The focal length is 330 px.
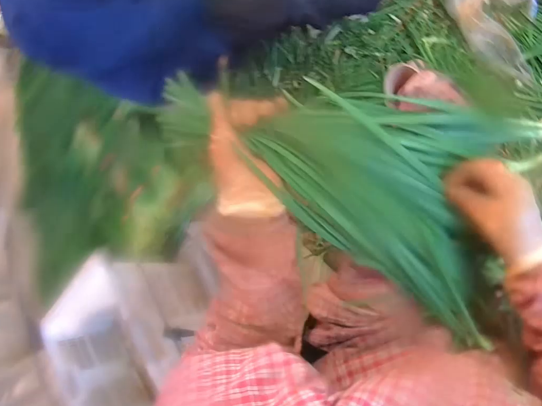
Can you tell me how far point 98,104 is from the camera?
3.199 ft

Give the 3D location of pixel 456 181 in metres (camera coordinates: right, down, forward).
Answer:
(0.173, -0.019, 0.271)

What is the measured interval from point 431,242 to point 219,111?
0.24 meters

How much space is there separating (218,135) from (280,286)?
0.500 ft

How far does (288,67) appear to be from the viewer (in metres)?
0.77

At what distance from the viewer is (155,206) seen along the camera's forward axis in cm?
86.7

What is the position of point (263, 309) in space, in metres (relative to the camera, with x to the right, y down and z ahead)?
(-0.010, 0.102, 0.303)

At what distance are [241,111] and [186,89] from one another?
7.9 cm

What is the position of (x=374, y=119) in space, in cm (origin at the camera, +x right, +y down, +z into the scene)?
(9.8, -8.0, 29.3)

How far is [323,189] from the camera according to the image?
292 millimetres

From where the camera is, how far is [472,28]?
0.57 metres

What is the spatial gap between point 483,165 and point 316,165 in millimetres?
161

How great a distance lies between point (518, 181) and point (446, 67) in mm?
522

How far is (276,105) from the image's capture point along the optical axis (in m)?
0.30

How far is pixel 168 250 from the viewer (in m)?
0.95

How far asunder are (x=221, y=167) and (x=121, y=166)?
2.620 ft

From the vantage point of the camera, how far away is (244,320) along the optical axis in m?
0.30

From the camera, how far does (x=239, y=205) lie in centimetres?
29.0
